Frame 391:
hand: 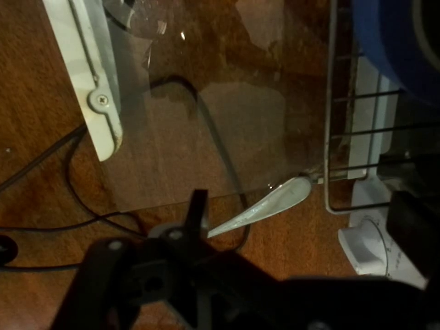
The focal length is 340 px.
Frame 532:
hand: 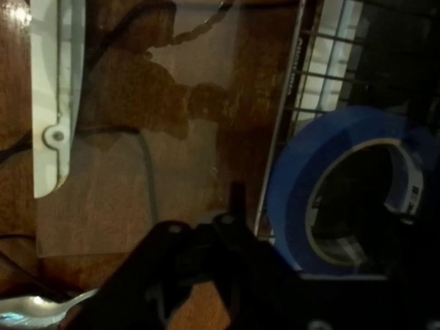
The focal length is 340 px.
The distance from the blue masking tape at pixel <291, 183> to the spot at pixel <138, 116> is 119 millimeters.
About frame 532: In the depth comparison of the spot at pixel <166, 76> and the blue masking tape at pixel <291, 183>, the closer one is the blue masking tape at pixel <291, 183>.
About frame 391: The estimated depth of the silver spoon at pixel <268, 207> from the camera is 267 millimeters.
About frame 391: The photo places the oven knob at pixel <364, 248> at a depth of 244 millimeters.
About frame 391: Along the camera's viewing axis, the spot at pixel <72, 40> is 174 millimeters out.
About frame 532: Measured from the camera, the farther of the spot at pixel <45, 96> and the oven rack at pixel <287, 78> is the oven rack at pixel <287, 78>.
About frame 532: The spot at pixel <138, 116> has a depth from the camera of 237 millimeters.
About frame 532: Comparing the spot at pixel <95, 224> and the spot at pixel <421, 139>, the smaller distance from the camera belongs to the spot at pixel <421, 139>.
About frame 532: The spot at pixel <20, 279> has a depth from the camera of 258 millimeters.
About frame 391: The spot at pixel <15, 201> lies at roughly 271 millimeters from the camera.
